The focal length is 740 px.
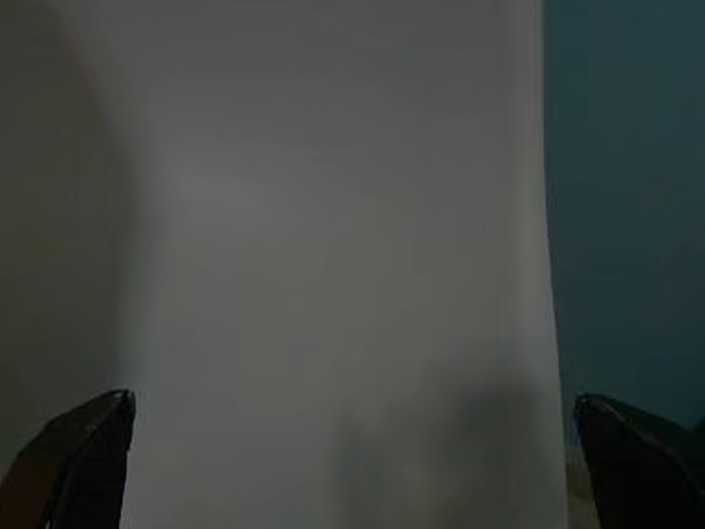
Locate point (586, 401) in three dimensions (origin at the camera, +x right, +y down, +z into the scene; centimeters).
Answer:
(3.4, 2.0, 11.1)

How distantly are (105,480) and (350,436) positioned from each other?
30.8 centimetres

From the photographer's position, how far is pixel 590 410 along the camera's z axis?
10.9 centimetres

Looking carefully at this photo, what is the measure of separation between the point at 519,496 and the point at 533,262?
0.127m

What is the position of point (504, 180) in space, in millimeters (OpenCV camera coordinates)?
(82, -45, 417)

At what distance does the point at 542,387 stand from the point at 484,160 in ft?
0.418

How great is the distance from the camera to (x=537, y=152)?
0.416 meters

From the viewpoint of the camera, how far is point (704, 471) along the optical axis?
0.085 meters

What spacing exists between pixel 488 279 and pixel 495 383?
6.0 centimetres

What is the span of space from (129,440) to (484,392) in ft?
0.999

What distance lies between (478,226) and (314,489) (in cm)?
17.1

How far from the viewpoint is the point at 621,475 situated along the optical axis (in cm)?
9.9

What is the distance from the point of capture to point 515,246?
0.416 m

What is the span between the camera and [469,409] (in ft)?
1.268

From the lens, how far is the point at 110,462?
0.095 meters

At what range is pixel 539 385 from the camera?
38.2cm

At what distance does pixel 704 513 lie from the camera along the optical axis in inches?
3.17

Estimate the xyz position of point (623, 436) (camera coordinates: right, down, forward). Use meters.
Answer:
(0.035, 0.023, 0.099)
